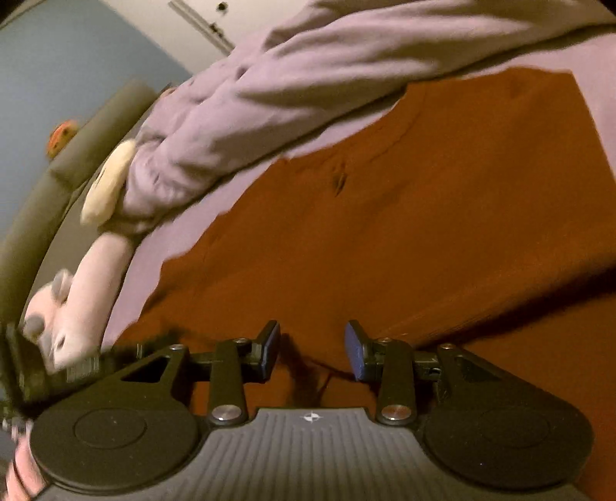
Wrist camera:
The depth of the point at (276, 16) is 1.436m.
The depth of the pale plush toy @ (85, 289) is 0.551m.
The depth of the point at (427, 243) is 0.156m.
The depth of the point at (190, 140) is 0.442m.
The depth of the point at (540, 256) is 0.100m.
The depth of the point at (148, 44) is 1.556m.
